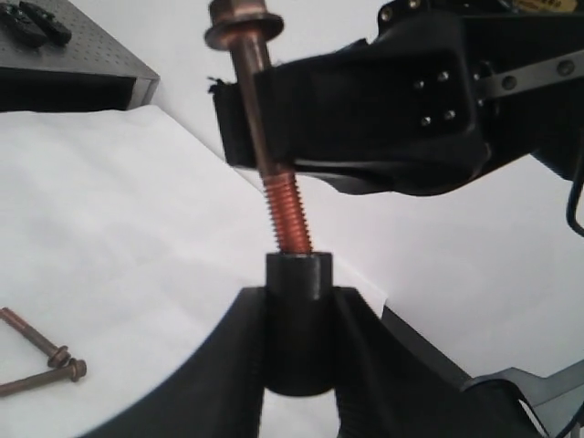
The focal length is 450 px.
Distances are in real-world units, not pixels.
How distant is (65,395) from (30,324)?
0.256 ft

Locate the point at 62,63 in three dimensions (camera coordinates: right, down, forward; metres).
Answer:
(-0.376, -0.223, 0.745)

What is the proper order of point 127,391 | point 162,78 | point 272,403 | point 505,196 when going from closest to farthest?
point 127,391, point 272,403, point 505,196, point 162,78

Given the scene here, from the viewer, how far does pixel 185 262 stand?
606mm

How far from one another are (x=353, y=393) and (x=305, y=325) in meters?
0.023

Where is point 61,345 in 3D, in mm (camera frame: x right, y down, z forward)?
(-212, 134, 418)

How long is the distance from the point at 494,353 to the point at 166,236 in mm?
566

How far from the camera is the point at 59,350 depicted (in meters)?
0.393

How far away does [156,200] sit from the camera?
0.683 metres

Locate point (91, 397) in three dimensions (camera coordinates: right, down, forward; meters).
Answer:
(-0.174, 0.172, 0.395)

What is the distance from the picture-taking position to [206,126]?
923mm

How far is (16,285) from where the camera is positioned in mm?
443

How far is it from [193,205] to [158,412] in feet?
2.226

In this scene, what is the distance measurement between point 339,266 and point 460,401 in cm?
76.3

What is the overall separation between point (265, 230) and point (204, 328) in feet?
0.931

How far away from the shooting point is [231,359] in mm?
81

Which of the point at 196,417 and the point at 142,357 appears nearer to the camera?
the point at 196,417

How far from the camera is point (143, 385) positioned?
1.414 feet

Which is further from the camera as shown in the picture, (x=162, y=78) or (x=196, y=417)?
(x=162, y=78)

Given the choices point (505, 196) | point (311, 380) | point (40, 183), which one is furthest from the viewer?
point (505, 196)

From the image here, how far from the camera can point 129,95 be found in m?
0.897

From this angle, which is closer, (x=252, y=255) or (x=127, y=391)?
(x=127, y=391)

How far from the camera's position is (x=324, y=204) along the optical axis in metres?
0.846
